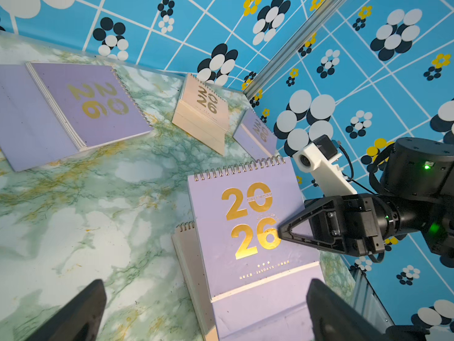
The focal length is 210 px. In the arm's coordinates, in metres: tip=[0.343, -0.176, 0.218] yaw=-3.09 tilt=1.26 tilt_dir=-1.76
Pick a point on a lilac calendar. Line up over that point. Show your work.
Lilac calendar: pixel (245, 229)
Spot straight below the gripper: (90, 331)
Gap right in the picture ≈ 0.122 m
Gap up in the picture ≈ 0.094 m
Picture right, in the arm's axes = (cos(yaw), sin(yaw)) = (cos(-3.09), sin(-3.09)) = (-0.999, -0.052)
Picture up, in the arm's axes = (-sin(yaw), cos(yaw)) = (0.052, -0.999)
Move = gap right · picture right + gap up · picture up = 0.122 · (-0.999, -0.052) + 0.094 · (0.052, -0.999) = (-0.117, -0.100) m
Goal = tip + move = (0.343, -0.176) + (-0.117, -0.100) = (0.226, -0.276) m
Length of the move = √((-0.117)² + (-0.100)²) = 0.154 m
Lined up before the move (within 0.02 m)? 0.154 ≥ 0.02, so no
